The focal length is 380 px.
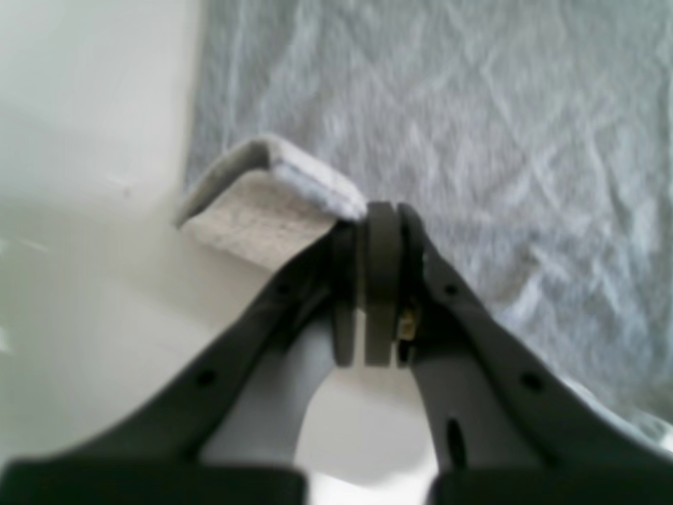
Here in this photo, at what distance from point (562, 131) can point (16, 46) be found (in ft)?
1.067

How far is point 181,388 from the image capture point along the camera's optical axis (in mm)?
62

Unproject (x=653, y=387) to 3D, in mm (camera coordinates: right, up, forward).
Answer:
(182, -78, 201)

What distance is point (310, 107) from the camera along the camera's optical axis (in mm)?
225

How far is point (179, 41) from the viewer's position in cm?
23.0

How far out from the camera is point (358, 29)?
242 millimetres

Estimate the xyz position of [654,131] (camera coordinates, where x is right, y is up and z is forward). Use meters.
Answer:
(0.222, 0.085, 0.246)

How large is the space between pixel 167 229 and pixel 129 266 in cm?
2.5

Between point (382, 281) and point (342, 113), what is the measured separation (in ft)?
0.519

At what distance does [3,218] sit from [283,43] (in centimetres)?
17.4

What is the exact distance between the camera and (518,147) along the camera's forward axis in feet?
0.759

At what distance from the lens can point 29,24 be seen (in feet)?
0.746

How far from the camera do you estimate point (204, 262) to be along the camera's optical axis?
0.644ft

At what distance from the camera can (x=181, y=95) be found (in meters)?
0.221

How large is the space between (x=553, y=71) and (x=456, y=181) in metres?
0.116

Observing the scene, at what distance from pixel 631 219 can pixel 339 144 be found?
0.625 ft

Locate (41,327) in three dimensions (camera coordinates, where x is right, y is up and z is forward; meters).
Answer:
(-0.134, -0.034, 0.184)

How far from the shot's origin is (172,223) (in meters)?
0.200
